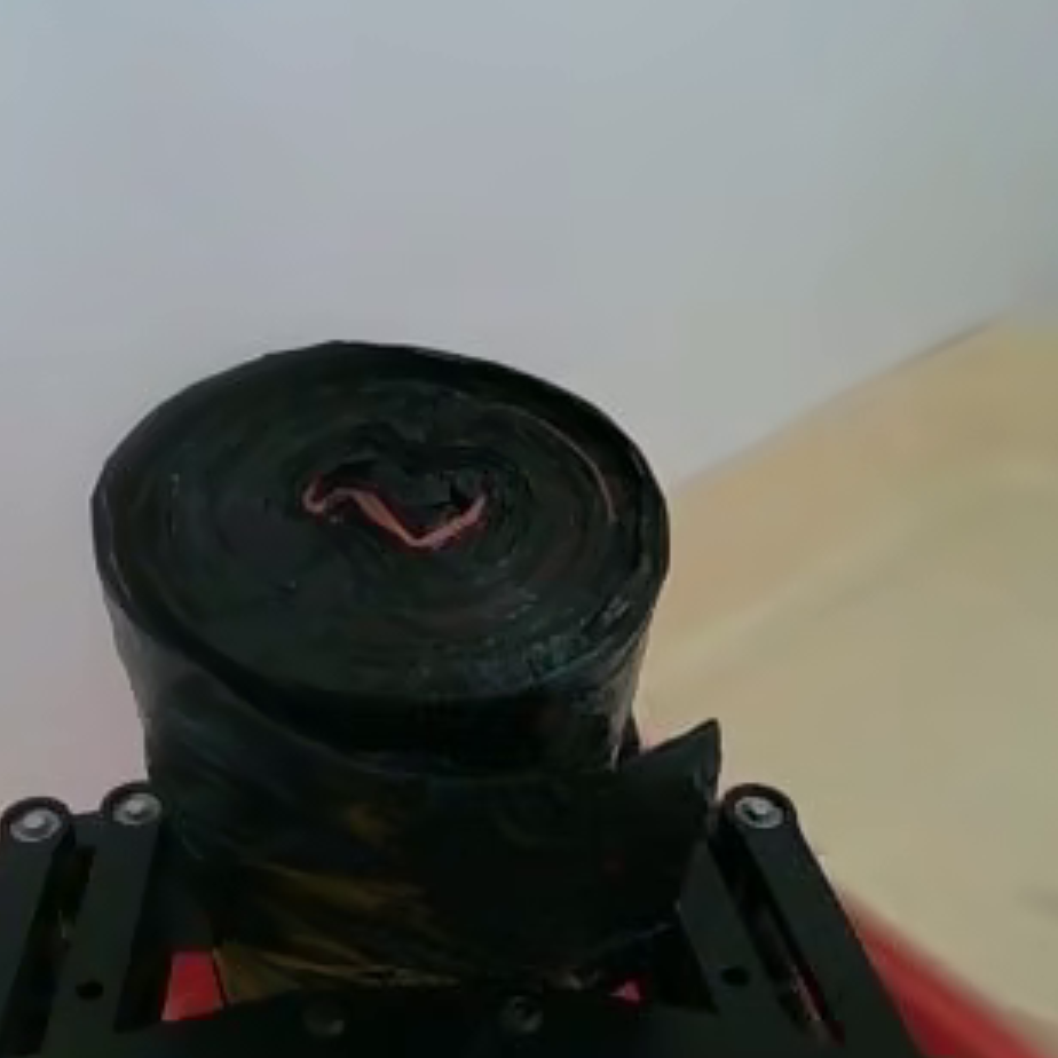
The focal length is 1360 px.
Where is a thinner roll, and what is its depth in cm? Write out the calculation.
Location: (386, 561)
Endpoints: (146, 732), (646, 620)
Span in pixels = √((646 - 146)² + (732 - 620)²) = 512 px
Physical span ≈ 5.2 cm
Distance from the camera = focal length · physical span / span in pixels = 1360 · 5.2 / 512 = 13.8 cm
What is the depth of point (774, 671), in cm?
58.6
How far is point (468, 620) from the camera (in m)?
0.12
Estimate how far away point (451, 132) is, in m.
0.38
